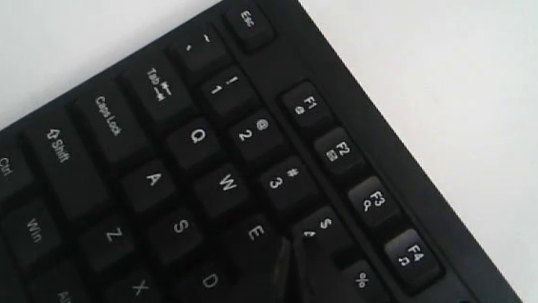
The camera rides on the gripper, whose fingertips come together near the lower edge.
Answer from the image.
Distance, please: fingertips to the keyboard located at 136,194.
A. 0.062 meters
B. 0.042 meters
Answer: A. 0.062 meters
